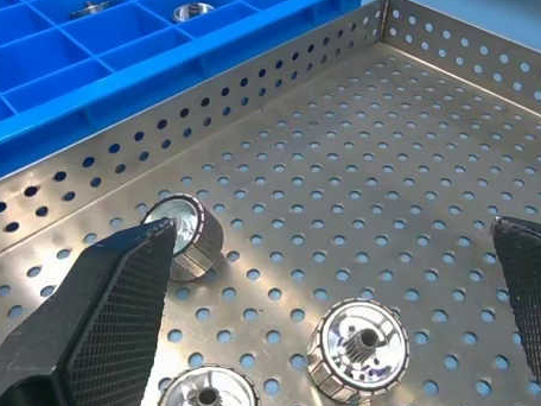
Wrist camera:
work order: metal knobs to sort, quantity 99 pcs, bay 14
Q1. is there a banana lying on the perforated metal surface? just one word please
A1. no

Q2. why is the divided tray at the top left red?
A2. the divided tray at the top left is actually blue, not red.

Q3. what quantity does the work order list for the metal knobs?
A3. the work order lists 99 pcs of metal knobs.

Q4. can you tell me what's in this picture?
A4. a few round silver metal parts sit in a perforated metal tray between two black gripper fingers, with a blue compartment tray alongside.

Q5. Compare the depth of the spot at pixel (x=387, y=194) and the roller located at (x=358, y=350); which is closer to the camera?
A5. roller located at (x=358, y=350)

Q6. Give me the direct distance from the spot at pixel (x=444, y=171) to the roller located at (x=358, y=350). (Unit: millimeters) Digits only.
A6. 161

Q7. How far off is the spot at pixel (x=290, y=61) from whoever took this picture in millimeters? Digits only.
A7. 346

